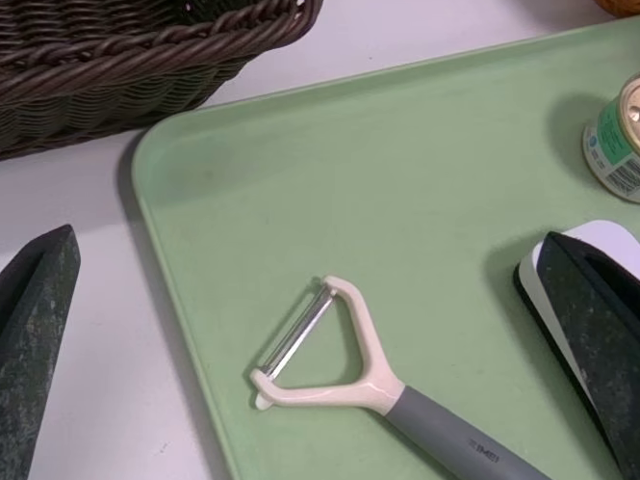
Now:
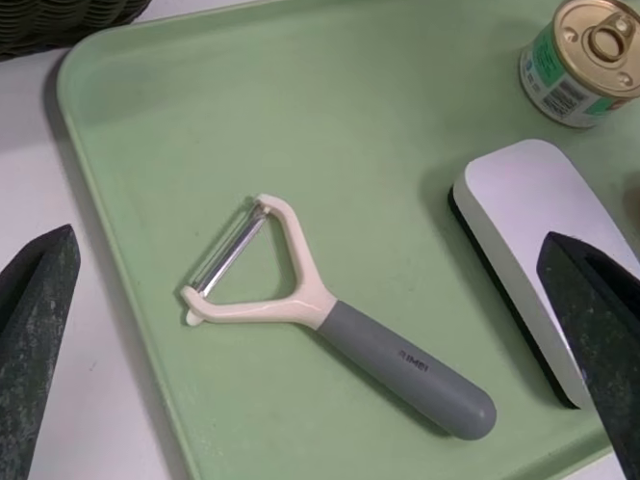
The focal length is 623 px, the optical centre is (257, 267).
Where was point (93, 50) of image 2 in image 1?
[167, 132]
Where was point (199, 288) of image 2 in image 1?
[268, 371]
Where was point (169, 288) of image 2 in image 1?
[239, 371]
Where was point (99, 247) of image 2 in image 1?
[169, 327]
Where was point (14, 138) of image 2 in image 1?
[89, 218]
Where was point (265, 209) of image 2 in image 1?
[332, 291]
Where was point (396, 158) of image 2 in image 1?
[461, 238]
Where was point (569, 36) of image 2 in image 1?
[635, 114]
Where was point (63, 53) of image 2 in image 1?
[137, 135]
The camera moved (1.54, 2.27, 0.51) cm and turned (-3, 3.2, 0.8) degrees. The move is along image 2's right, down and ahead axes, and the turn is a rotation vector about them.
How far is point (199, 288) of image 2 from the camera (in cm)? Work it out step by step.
Match in image 1: (268, 371)
Lens distortion: small
With the camera's turn undone = (268, 371) rotated by (3, -3.2, -0.8) degrees = (234, 338)
Disparity in y = 338 − 288 = 50 px
Pixels from centre = 338 − 267 = 71 px
Depth = (focal length × move down − pixels from centre × move ahead) / disparity = (623 × 2.27 − 71 × 0.51) / 50 = (1414.21 − 36.21) / 50 = 1378 / 50 = 27.6 cm
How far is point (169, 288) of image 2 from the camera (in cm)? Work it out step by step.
Match in image 1: (239, 371)
Lens distortion: small
With the camera's turn undone = (239, 371) rotated by (3, -3.2, -0.8) degrees = (206, 338)
Disparity in y = 338 − 288 = 50 px
Pixels from centre = 338 − 267 = 71 px
Depth = (focal length × move down − pixels from centre × move ahead) / disparity = (623 × 2.27 − 71 × 0.51) / 50 = (1414.21 − 36.21) / 50 = 1378 / 50 = 27.6 cm
